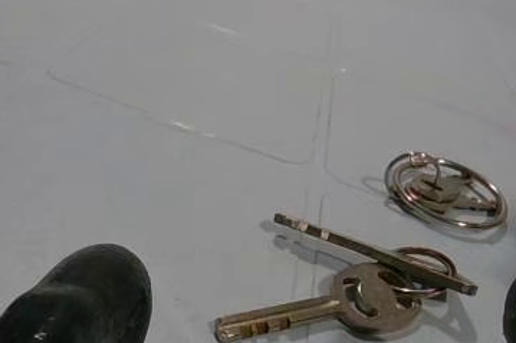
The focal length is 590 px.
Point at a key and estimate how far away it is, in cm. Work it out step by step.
Position in the image: (431, 276)
Edges: (275, 215), (474, 293)
Apparent size = sqrt((474 - 275)**2 + (293 - 215)**2) = 214 px
Physical size ~ 6.1 cm
Depth = focal length * physical size / apparent size = 590 * 6.1 / 214 = 16.8 cm
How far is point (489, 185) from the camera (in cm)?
22.5
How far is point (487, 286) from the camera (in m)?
0.181
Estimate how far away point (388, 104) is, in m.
0.276
